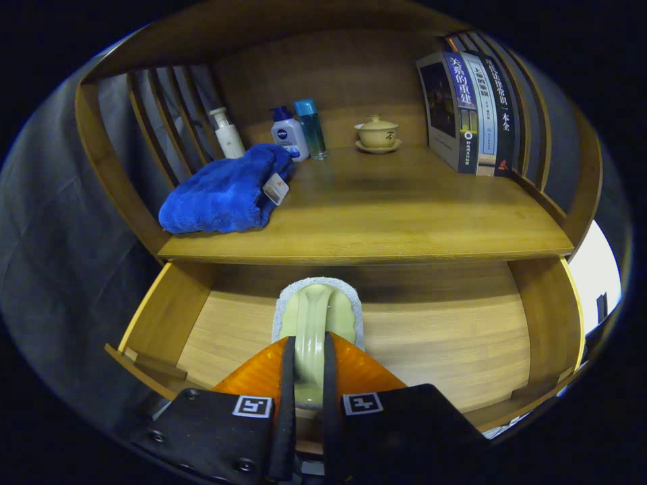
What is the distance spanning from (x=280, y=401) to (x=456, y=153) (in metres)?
0.396

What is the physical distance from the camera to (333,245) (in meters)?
0.211

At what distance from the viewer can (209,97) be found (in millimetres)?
346

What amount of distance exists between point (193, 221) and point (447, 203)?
1.024ft

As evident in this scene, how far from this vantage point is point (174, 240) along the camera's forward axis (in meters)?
0.282

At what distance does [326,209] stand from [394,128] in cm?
25.8

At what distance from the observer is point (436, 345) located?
22.7 centimetres

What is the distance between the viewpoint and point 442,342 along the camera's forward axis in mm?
228

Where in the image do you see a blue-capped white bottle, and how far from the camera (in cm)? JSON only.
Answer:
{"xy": [289, 135], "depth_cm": 38.9}

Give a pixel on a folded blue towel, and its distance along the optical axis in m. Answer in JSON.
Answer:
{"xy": [225, 195], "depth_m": 0.235}

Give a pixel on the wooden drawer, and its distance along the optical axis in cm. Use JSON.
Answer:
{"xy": [478, 350], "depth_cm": 20.2}

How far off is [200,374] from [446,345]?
1.165 feet

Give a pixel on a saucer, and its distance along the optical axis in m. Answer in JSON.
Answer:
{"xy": [378, 150], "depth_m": 0.390}

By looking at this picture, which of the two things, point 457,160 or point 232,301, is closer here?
point 457,160

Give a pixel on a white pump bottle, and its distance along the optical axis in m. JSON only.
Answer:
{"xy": [227, 135], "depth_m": 0.382}

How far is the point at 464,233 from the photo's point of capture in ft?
0.620

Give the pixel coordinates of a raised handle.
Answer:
(313, 316)

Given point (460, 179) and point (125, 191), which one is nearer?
point (125, 191)

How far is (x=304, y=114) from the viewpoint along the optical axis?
0.351m

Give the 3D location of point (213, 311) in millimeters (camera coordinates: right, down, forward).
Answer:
(-187, 136, 330)

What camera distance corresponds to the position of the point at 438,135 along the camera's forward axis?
0.343 metres

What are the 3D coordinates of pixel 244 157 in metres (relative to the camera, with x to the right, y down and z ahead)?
(-0.110, -0.142, 0.282)

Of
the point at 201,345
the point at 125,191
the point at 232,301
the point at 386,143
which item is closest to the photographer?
the point at 125,191
